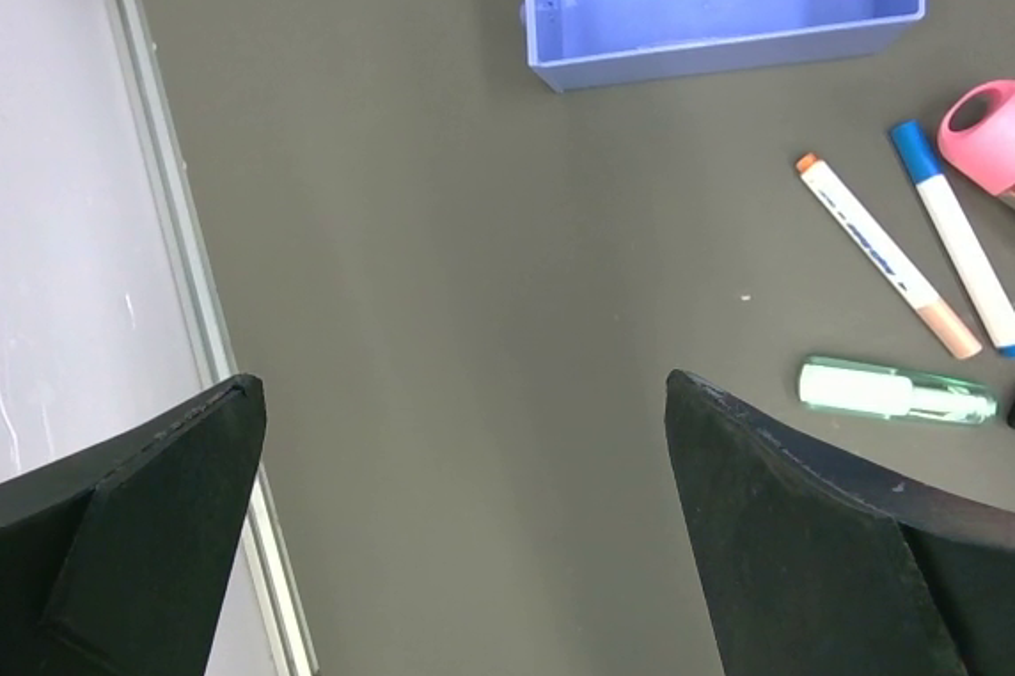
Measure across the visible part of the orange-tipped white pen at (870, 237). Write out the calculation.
Physical size ≈ 12.4 cm
Edges: (802, 158), (972, 355)
Size in the image = sqrt((972 - 802)^2 + (355 - 158)^2) = 260 px
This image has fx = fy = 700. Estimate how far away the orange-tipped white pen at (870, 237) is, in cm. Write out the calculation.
Depth = focal length * physical size / size in the image = 700 * 12.4 / 260 = 33.4 cm
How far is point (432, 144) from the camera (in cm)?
43.0
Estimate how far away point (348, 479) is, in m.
0.44
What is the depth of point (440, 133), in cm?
42.8
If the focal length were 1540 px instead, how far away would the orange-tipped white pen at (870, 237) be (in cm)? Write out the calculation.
Depth = focal length * physical size / size in the image = 1540 * 12.4 / 260 = 73.4 cm
